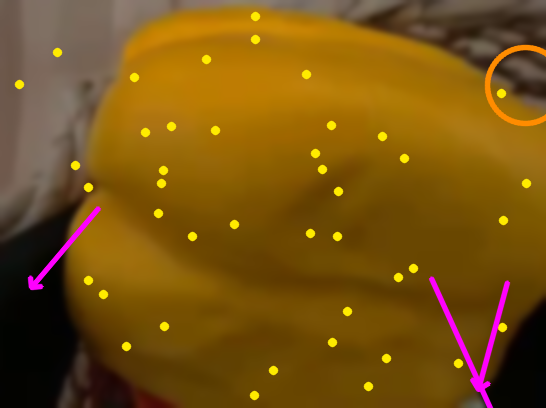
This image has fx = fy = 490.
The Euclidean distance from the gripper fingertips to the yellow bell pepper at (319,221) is 47 millimeters.
